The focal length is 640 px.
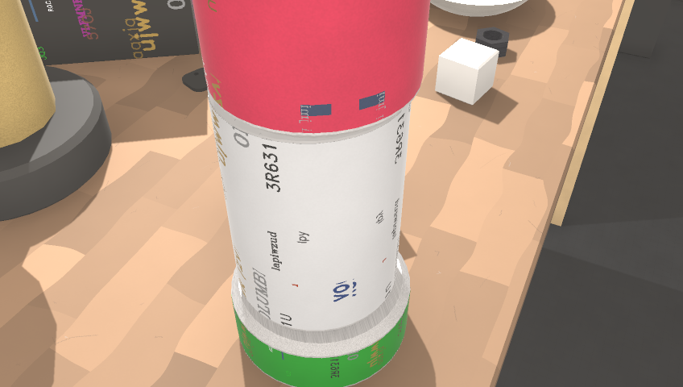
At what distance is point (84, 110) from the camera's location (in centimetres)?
40.2

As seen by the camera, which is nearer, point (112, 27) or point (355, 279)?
point (355, 279)

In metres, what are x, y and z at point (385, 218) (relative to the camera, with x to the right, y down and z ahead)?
(0.017, 0.009, 0.245)

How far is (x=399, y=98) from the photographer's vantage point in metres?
0.198

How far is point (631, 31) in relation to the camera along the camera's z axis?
5.670ft

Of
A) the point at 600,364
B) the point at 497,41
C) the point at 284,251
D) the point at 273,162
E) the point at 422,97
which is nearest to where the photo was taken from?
the point at 273,162

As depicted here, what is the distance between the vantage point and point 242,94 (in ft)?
0.624

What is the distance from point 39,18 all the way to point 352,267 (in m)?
0.365

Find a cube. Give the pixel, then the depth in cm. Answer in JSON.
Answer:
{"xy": [466, 71], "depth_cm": 45.2}

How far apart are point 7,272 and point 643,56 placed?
1784mm

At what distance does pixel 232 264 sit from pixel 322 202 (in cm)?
14.5

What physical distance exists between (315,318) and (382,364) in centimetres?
5.1

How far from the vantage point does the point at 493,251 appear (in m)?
0.360

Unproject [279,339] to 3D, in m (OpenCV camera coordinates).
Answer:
(-0.027, 0.063, 0.276)

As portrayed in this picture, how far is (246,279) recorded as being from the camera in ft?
0.888

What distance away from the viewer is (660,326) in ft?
3.588

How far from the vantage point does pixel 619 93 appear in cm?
162.6
